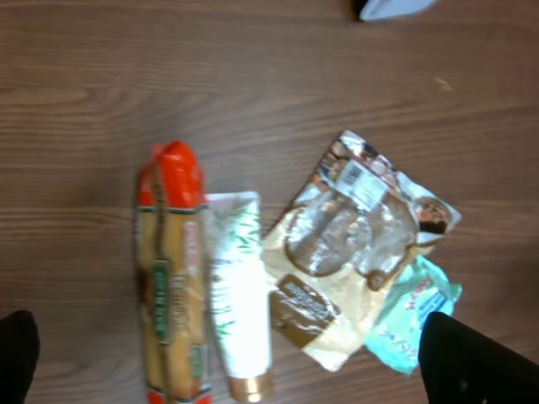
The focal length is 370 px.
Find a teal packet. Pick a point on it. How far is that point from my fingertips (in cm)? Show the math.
Where the fingertips would meet: at (220, 332), depth ≈ 9.5 cm
Teal packet: at (422, 293), depth ≈ 40.8 cm
Forward = object depth - fingertip depth = 40.8 - 9.5 = 31.3 cm
Right of the fingertips ≈ 22.4 cm
Down from the fingertips ≈ 6.8 cm
Straight-line distance = sqrt(forward^2 + right^2 + down^2) = sqrt(31.3^2 + 22.4^2 + 6.8^2) = 39.1 cm
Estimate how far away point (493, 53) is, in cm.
44.9
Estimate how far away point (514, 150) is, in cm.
45.5
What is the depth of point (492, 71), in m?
0.449
